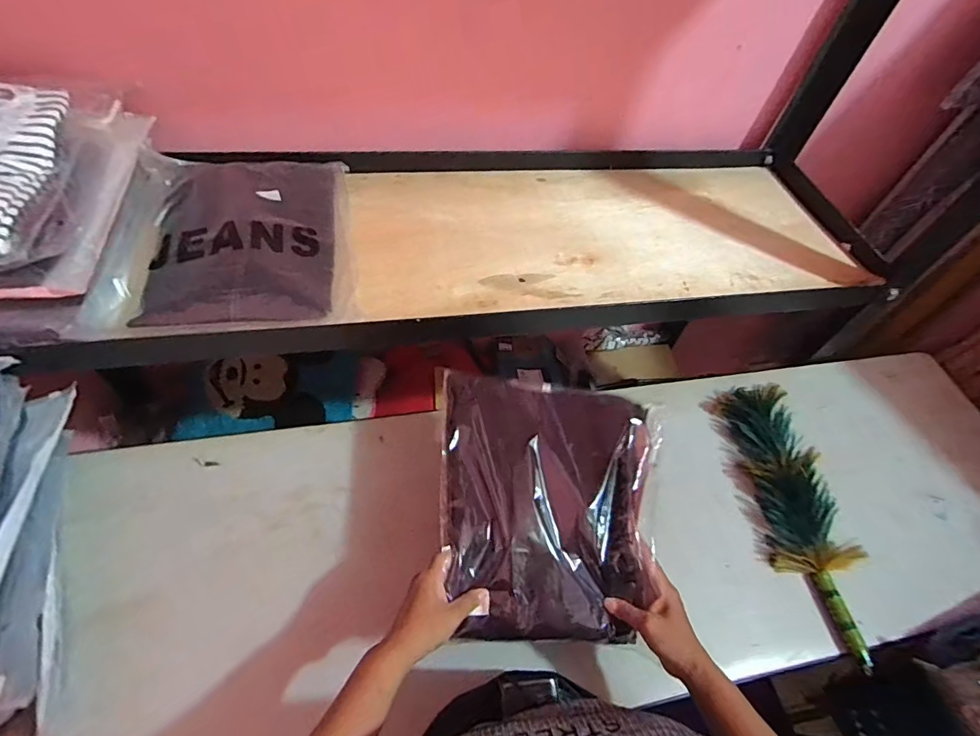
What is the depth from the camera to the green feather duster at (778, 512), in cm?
71.5
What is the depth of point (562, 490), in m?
0.559
